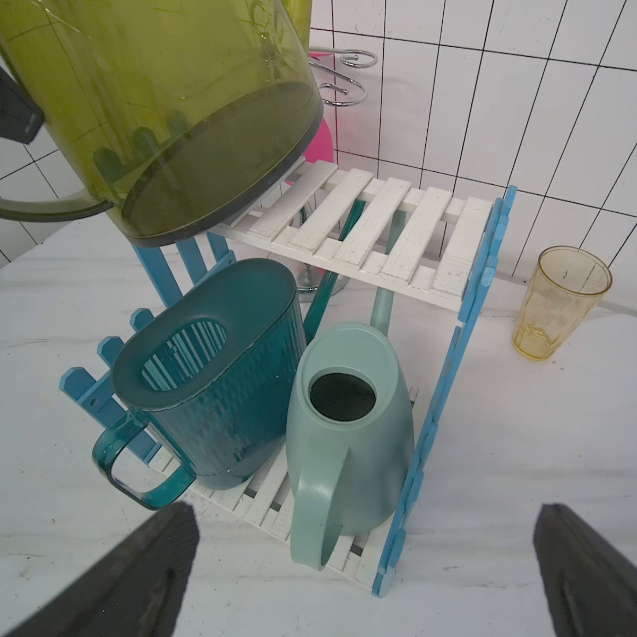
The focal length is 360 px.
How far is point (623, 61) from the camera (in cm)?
41.2
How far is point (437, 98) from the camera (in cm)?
51.5
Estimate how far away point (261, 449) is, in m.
0.38
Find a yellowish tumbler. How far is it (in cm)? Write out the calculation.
Pixel: (573, 270)
Edges: (530, 281), (580, 322)
Size in the image = sqrt((580 - 530)^2 + (322 - 281)^2) = 65 px
True size ≈ 7.7 cm
Distance from the camera = focal length * true size / size in the image = 360 * 7.7 / 65 = 42.6 cm
